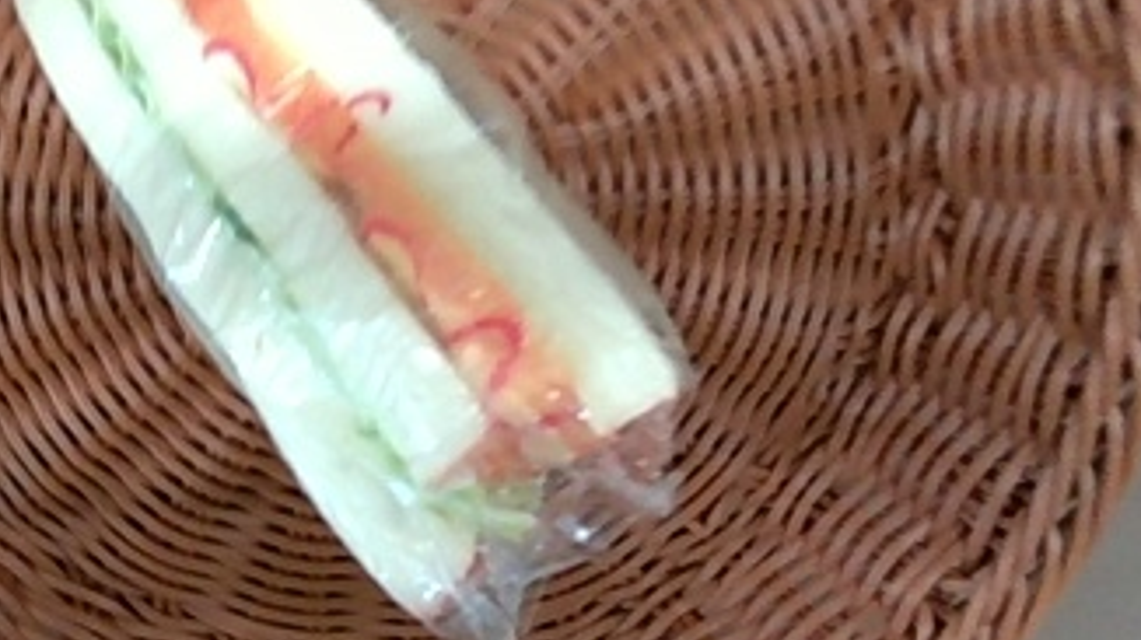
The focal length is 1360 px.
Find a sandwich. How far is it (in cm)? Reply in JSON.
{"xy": [348, 260], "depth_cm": 18.8}
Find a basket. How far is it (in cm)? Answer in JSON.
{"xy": [890, 155], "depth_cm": 27.4}
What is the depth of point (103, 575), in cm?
30.5
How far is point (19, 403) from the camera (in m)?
0.292
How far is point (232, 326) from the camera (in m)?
0.194
